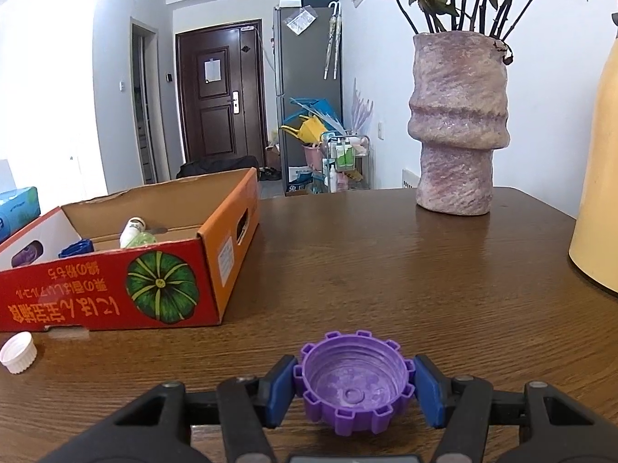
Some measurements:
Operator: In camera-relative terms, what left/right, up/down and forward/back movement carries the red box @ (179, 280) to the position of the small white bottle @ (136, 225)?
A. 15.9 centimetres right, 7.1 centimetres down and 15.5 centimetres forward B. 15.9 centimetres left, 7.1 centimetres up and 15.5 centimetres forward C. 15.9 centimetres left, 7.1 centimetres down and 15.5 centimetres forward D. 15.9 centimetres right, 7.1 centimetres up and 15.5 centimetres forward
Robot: B.
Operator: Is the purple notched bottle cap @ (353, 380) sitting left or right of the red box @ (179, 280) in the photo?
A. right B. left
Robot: A.
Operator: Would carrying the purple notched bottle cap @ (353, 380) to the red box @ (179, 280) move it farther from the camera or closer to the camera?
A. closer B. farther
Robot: B.
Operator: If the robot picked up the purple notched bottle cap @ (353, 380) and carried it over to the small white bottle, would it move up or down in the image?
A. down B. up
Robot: B.
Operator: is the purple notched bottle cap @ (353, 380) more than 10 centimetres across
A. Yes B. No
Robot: B.
